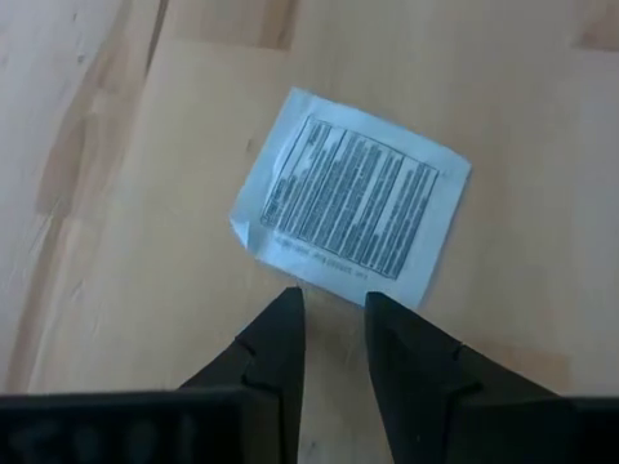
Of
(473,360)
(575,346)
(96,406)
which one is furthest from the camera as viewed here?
(575,346)

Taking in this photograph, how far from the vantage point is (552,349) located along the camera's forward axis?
0.361 feet

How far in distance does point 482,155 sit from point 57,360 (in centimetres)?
13.4

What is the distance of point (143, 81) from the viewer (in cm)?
13.4

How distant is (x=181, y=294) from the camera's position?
0.12 meters

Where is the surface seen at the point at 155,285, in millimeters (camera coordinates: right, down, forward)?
(-44, 15, 117)

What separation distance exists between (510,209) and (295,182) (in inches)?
2.44

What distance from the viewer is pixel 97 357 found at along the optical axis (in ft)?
0.37

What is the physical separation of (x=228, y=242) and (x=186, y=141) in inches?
1.40

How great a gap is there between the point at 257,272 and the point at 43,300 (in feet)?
0.20

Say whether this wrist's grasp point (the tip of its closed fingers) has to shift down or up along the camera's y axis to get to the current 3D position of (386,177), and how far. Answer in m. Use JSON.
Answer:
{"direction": "up", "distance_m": 0.036}

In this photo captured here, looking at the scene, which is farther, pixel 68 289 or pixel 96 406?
pixel 68 289

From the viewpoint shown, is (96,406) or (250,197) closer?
(96,406)

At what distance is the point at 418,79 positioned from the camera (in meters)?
0.13

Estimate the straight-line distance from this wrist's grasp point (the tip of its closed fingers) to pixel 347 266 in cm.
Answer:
1.3

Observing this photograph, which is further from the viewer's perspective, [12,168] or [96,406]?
[12,168]

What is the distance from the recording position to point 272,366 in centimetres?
6.6

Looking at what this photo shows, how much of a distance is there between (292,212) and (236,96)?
0.04 m

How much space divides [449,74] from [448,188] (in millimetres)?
39

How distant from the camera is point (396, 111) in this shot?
12.9 cm

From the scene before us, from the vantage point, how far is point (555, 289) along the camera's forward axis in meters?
0.11

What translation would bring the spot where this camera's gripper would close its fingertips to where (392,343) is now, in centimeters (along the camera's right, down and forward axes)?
(0.9, 0.2, -2.8)

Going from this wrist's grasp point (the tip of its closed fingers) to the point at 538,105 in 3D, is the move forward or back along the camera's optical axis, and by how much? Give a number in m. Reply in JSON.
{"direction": "forward", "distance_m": 0.019}

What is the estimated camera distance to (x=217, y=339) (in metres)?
0.11

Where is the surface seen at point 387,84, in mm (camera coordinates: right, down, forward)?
(24, -46, 131)

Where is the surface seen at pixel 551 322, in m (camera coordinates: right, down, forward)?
(0.064, 0.024, 0.112)

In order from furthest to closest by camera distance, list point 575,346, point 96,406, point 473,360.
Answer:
point 575,346, point 473,360, point 96,406
